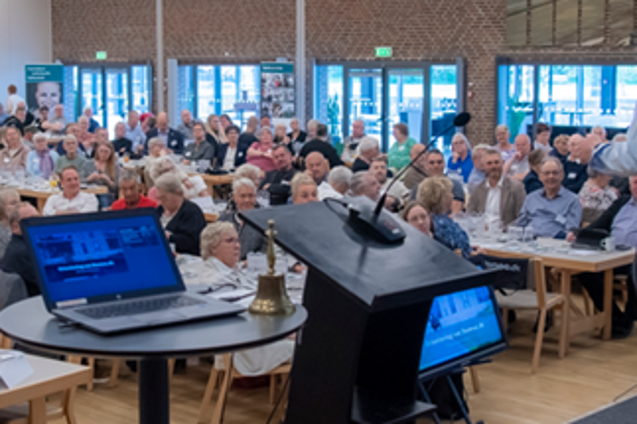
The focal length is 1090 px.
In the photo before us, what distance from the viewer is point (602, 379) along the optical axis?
7402 mm

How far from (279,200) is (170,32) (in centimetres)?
1250

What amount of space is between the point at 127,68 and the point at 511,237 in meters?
16.0

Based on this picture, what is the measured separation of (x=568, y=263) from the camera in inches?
309

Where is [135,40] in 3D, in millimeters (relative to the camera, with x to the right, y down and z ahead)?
(-3847, -3603, 22686)

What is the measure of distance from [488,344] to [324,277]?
1.63 metres

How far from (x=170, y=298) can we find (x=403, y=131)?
12303 mm

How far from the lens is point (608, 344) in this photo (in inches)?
333

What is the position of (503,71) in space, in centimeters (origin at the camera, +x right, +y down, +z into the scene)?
(281, -215, 1737)

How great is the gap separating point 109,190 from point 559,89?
8573 mm

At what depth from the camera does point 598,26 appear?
53.5ft

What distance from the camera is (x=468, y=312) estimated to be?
4856mm

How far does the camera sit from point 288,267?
283 inches

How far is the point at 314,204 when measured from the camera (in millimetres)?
3535

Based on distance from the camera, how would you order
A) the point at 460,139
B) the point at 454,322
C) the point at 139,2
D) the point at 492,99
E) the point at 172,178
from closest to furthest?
1. the point at 454,322
2. the point at 172,178
3. the point at 460,139
4. the point at 492,99
5. the point at 139,2

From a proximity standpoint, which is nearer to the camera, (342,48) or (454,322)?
(454,322)

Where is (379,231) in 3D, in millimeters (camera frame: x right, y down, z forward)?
(180, 61, 3350)

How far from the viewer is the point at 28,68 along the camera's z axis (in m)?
22.9

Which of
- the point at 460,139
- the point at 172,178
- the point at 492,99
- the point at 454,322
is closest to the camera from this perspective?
the point at 454,322

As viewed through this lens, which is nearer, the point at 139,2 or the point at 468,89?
the point at 468,89

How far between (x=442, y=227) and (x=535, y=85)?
10570 mm

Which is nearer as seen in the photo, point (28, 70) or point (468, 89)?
point (468, 89)

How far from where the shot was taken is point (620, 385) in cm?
723
